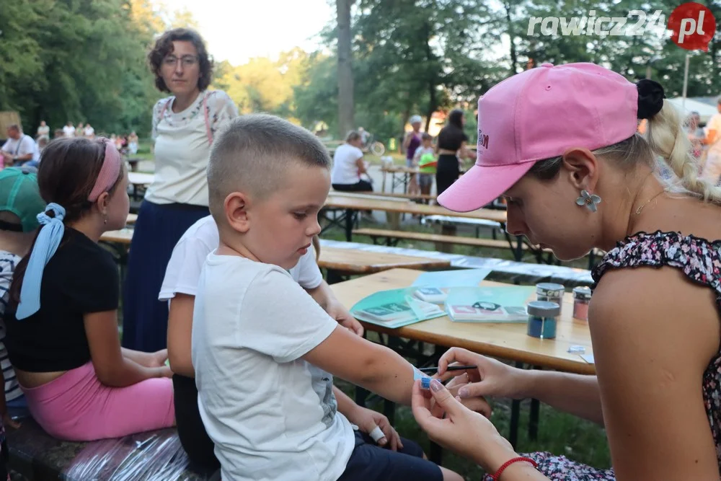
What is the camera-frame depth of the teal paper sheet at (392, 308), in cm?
239.1
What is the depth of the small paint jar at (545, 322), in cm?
212.3
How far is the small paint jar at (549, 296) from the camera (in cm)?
237.7
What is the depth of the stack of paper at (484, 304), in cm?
244.1
